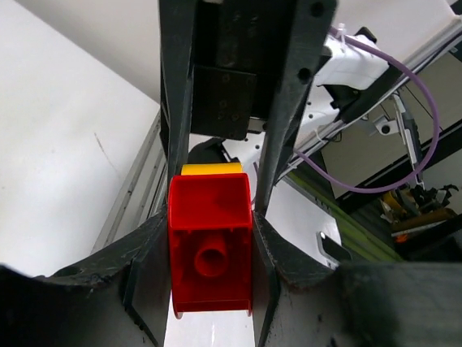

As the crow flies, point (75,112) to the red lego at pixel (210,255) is fifty-four centimetres.
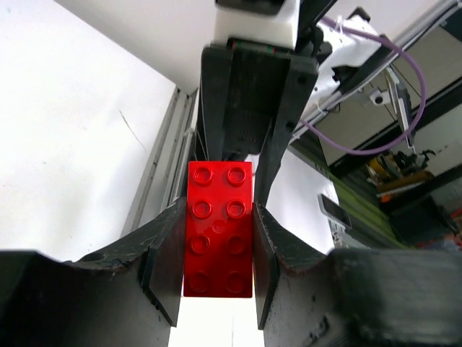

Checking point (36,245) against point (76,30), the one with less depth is point (36,245).
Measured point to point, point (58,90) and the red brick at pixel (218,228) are forty-nine centimetres apart.
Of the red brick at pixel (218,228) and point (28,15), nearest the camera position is the red brick at pixel (218,228).
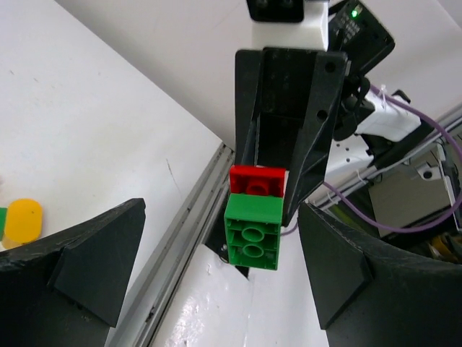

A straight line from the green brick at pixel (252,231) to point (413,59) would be sixty-four centimetres long.
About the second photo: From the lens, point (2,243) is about thirty-two centimetres away.
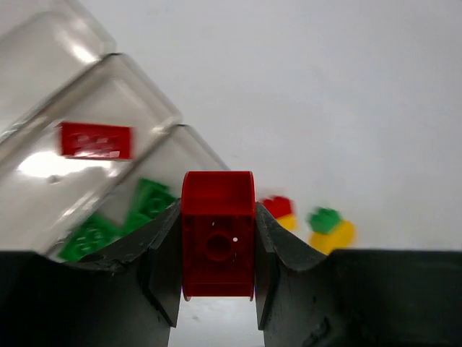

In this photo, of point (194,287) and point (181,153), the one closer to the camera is point (194,287).
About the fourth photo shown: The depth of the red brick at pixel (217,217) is twelve centimetres.
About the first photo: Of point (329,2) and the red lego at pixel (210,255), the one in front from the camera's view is the red lego at pixel (210,255).
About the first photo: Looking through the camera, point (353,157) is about three hundred ninety centimetres away.
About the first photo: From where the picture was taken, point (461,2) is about sixty-four centimetres away.
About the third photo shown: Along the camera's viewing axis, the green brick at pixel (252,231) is seventeen centimetres out.
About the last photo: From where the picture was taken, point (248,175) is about thirteen centimetres away.
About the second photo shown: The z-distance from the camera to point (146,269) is seven centimetres.
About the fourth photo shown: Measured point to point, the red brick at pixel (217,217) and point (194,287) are three centimetres apart.
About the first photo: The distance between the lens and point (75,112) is fifty-seven centimetres.
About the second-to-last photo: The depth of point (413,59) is sixty centimetres.
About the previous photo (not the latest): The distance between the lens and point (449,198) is sixty-five centimetres.
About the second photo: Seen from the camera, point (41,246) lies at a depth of thirty-four centimetres.
